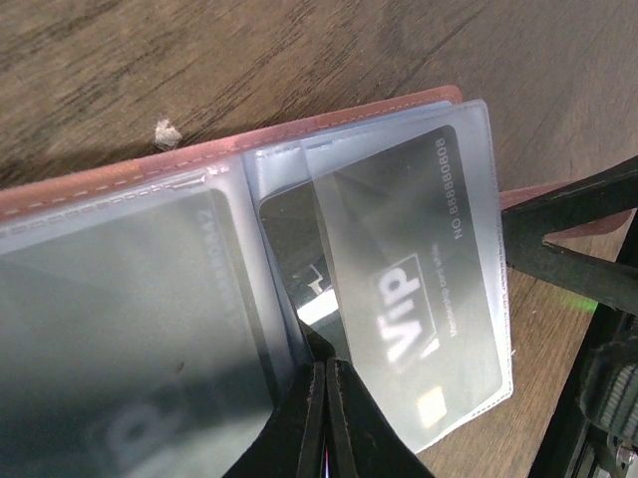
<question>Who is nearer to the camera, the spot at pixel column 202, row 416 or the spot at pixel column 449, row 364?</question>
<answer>spot at pixel column 202, row 416</answer>
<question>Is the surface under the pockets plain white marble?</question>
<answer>No, it is a brown wood-grain surface.</answer>
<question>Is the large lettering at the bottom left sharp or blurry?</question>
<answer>blurry</answer>
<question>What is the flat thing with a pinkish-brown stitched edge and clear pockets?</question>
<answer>a card holder</answer>
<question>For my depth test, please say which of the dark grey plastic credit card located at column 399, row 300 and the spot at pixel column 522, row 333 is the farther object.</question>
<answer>spot at pixel column 522, row 333</answer>
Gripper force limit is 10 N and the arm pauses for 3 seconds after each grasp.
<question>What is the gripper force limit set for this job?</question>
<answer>The gripper force limit is 10 N.</answer>
